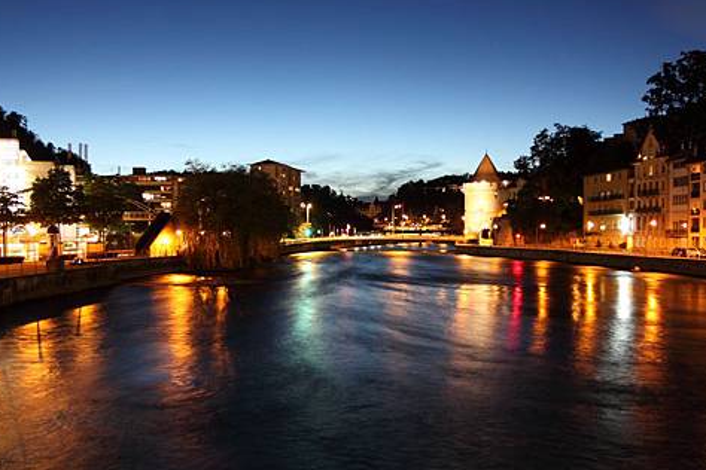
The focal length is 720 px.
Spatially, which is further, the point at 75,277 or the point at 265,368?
the point at 75,277

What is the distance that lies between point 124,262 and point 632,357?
147ft

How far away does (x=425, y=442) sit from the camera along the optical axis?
1611cm

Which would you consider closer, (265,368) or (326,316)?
(265,368)

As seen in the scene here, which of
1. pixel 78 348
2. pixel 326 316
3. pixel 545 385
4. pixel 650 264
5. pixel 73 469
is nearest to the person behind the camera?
pixel 73 469

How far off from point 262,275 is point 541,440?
58101 millimetres

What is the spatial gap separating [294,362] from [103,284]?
108ft

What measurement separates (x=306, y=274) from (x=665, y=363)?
52551 mm

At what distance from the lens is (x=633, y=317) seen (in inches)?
1573

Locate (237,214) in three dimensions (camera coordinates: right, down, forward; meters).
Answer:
(-11.96, -2.07, 74.61)

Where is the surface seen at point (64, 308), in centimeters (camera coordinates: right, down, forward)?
(-1665, 426, 4118)

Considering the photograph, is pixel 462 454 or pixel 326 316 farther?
pixel 326 316

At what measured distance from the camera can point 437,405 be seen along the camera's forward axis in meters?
19.5

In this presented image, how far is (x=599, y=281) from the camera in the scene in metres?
65.8

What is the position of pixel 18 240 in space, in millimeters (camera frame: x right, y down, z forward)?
(-31216, 486, 66579)

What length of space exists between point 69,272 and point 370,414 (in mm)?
35260

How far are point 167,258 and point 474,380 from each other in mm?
53096

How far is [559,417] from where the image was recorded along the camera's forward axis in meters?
18.3

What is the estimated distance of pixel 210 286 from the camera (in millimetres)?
58892

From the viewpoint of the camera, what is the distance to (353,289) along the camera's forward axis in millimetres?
58836

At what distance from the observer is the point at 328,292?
55.6 metres

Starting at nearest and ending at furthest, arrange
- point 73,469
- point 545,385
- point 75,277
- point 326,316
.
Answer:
point 73,469 → point 545,385 → point 326,316 → point 75,277

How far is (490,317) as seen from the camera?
40.3m
